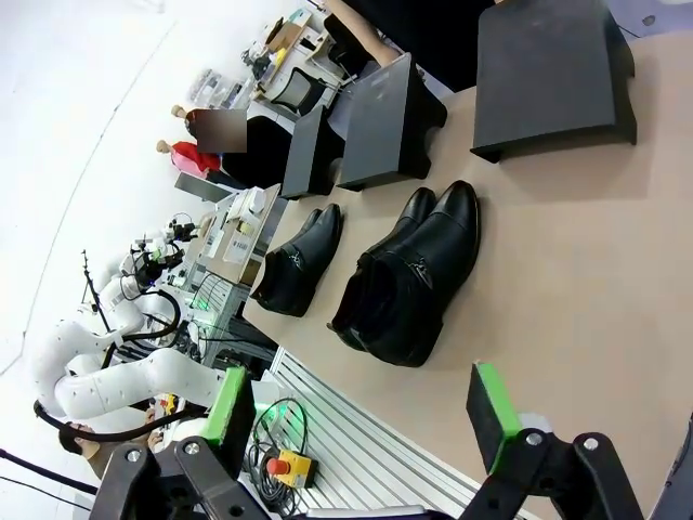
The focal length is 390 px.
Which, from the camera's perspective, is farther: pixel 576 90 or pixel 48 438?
pixel 48 438

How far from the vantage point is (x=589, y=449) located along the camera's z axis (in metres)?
0.10

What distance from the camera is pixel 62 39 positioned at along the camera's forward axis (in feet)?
12.93

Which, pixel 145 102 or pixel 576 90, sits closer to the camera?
pixel 576 90

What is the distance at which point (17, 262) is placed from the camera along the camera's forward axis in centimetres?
380.1

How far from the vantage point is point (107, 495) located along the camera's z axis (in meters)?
0.09

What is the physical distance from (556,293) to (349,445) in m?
0.56

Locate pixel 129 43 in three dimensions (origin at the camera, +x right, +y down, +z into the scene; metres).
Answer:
(-3.282, -3.371, 4.566)

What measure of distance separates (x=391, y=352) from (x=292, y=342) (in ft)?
1.37

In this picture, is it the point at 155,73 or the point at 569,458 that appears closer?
the point at 569,458

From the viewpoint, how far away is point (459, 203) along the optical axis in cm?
51.6

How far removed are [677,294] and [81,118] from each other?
6.04 meters

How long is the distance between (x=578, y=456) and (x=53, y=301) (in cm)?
555.9

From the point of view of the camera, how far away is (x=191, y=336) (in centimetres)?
229.7

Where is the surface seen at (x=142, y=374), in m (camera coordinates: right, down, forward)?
(-0.505, 0.262, 0.850)

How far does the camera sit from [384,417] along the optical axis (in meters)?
0.52

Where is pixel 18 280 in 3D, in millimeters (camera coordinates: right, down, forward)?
(-4257, 157, 3797)

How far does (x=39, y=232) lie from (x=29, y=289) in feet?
2.49

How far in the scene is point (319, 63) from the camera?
4.70 meters

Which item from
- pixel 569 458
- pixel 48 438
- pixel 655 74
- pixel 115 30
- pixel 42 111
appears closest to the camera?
pixel 569 458

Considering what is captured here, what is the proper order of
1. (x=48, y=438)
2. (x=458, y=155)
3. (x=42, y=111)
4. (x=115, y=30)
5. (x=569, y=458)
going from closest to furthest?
1. (x=569, y=458)
2. (x=458, y=155)
3. (x=48, y=438)
4. (x=42, y=111)
5. (x=115, y=30)

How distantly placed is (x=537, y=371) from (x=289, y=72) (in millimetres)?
5141

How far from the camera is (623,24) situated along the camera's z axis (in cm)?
131.1
